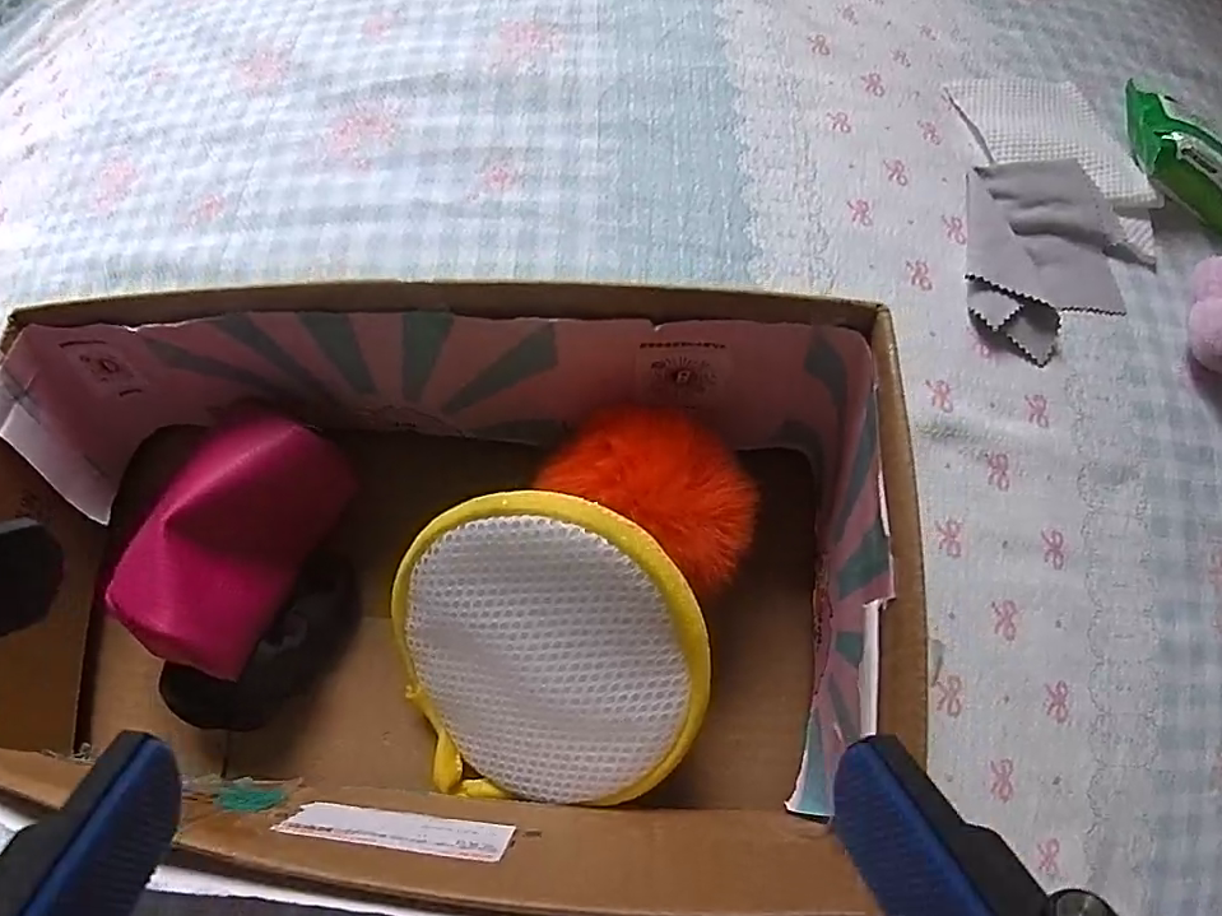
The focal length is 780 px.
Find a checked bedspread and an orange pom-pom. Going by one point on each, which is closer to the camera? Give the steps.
Checked bedspread: at (501, 100), depth ≈ 37.1 cm
Orange pom-pom: at (658, 474), depth ≈ 23.0 cm
Depths: 23.0 < 37.1
Closer to the camera: orange pom-pom
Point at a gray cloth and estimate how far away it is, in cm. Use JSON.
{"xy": [1037, 238], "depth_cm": 29.4}
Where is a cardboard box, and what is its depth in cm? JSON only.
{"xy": [446, 865], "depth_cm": 18.7}
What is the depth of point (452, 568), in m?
0.244
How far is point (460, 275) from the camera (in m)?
0.344
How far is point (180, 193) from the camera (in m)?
0.398
